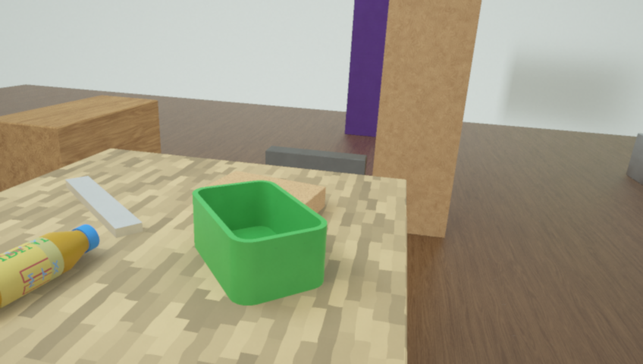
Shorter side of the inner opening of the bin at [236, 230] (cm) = 9.5
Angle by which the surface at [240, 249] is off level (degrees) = 90
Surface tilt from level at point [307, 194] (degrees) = 0
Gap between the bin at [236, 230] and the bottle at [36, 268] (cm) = 10.4
